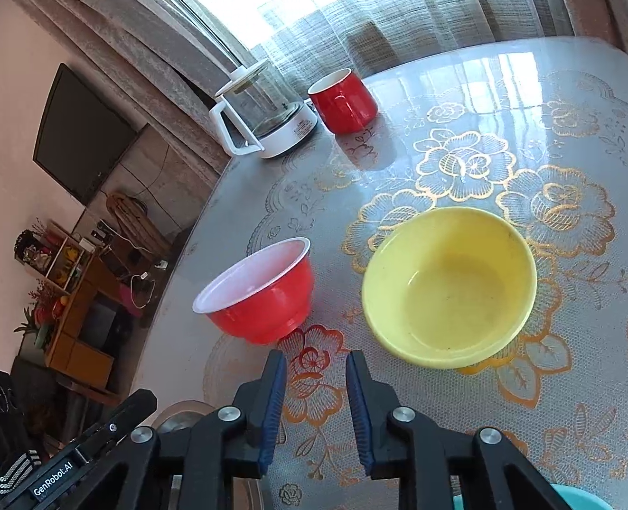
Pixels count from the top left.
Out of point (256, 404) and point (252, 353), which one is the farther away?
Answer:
point (252, 353)
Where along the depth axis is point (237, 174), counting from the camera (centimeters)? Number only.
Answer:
60.6
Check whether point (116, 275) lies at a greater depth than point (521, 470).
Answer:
yes
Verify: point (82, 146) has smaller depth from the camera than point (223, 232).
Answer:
no
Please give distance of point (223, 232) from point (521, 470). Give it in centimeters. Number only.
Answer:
48.8
